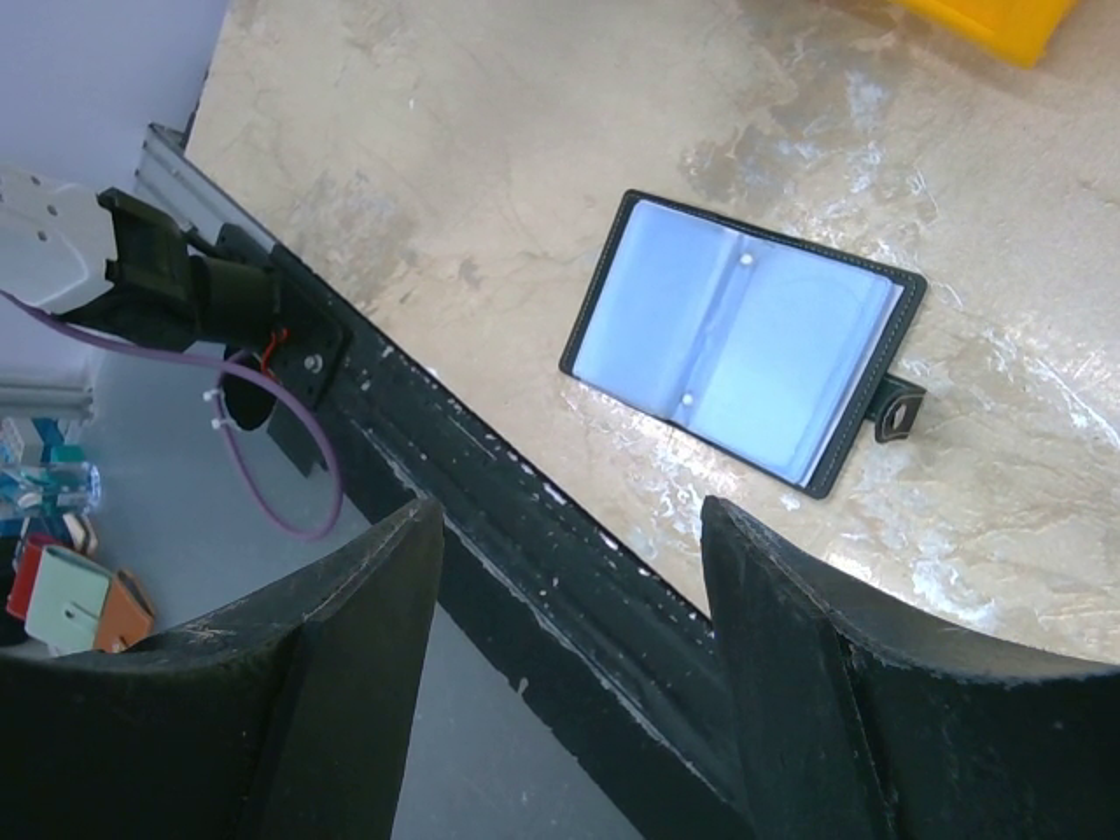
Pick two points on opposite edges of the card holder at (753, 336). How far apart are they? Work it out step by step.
Actual size: about 10.0 cm
Edges: (716, 445), (795, 240)
Size in the image = sqrt((795 - 716)^2 + (445 - 240)^2) = 220 px
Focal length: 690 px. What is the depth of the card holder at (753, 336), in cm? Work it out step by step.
Depth = focal length * actual size / size in the image = 690 * 10.0 / 220 = 31.4 cm
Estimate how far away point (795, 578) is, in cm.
9.6
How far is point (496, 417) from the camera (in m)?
0.416
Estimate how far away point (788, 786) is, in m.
0.089
